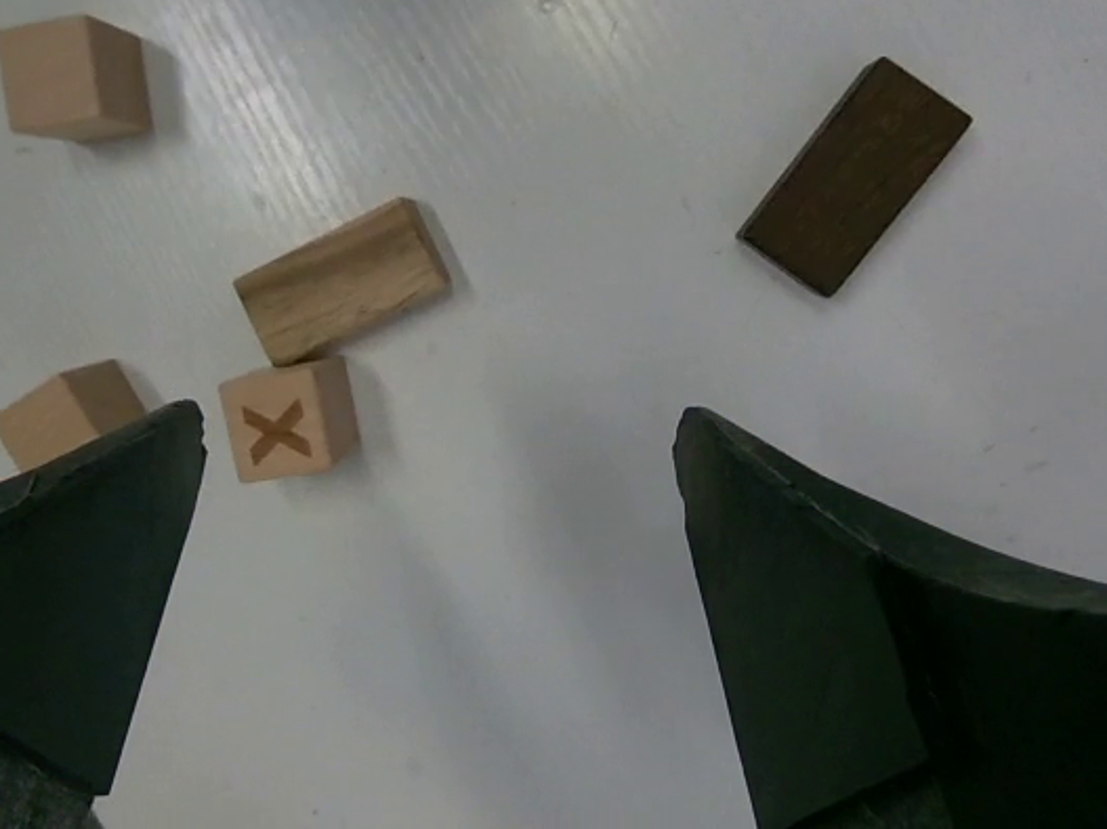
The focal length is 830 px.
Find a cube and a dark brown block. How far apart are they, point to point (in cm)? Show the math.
Cube: at (74, 72), depth ≈ 23.5 cm
Dark brown block: at (891, 131), depth ≈ 21.8 cm
Difference across the image ≈ 22.6 cm
Depth difference = 23.5 - 21.8 = 1.7 cm
Total distance = √(difference across the image² + depth difference²) = √(22.6² + 1.7²) = 22.7 cm
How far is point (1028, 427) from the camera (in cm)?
23.5
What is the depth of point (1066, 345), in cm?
23.1
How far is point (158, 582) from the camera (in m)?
0.129
